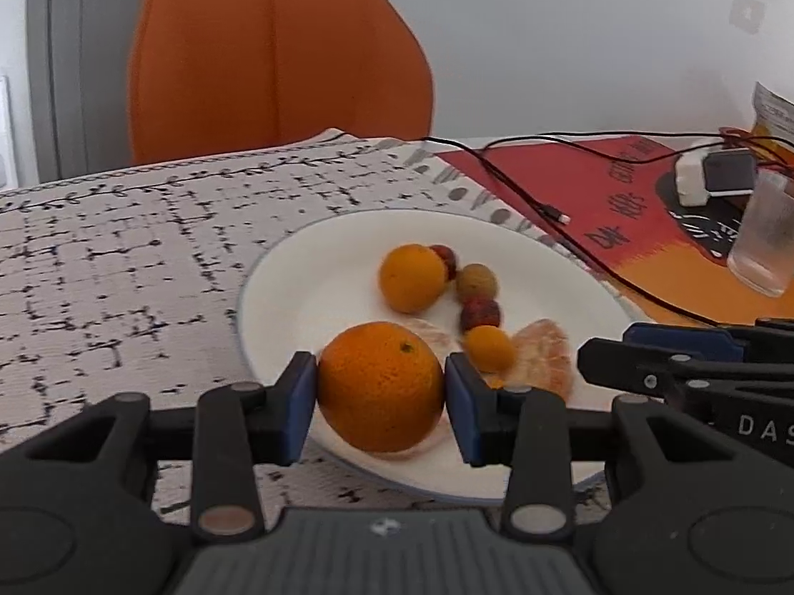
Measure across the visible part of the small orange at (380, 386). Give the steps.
Actual size ≈ 3.7 cm
Edges: (380, 322), (380, 451)
Size in the image = 451 - 322 = 129 px
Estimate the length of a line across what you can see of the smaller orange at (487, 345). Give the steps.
Actual size ≈ 2.7 cm
Edges: (477, 326), (502, 372)
Size in the image = sqrt((502 - 477)^2 + (372 - 326)^2) = 52 px
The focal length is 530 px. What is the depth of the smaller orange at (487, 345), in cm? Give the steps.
Depth = focal length * actual size / size in the image = 530 * 2.7 / 52 = 27.5 cm
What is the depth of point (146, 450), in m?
0.083
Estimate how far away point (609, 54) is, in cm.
84.3
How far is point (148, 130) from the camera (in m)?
0.561
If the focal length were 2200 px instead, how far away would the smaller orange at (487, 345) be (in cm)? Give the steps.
Depth = focal length * actual size / size in the image = 2200 * 2.7 / 52 = 114.2 cm
